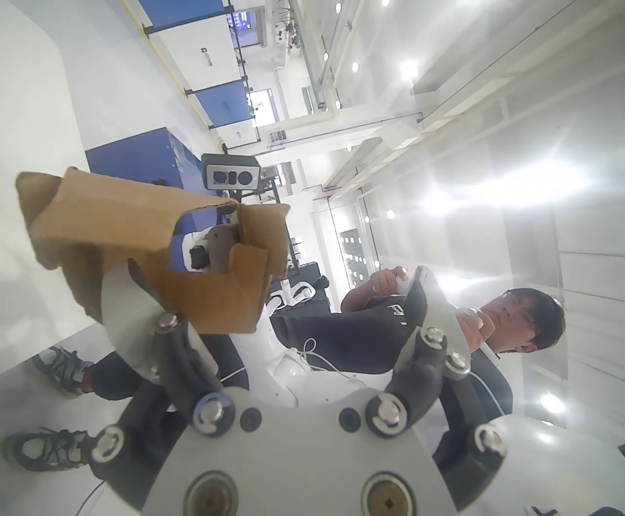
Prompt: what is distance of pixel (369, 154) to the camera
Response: Approximately 6.91m

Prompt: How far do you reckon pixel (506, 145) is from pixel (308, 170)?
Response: Approximately 4.97m

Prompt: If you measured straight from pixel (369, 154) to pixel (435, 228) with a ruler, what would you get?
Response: Approximately 2.97m

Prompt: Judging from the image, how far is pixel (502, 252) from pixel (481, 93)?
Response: Approximately 3.13m

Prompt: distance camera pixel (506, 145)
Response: Approximately 4.32m

